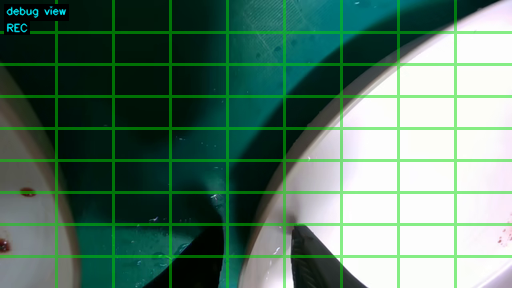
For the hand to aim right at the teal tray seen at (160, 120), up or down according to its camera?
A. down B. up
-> B
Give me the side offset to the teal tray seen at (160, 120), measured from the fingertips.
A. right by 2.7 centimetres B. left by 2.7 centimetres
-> B
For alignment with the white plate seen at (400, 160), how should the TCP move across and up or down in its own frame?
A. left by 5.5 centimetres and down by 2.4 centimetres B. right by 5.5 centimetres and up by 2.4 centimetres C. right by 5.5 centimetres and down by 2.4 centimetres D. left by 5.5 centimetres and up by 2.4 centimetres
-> B
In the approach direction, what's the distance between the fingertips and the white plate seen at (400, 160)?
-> 1.5 centimetres
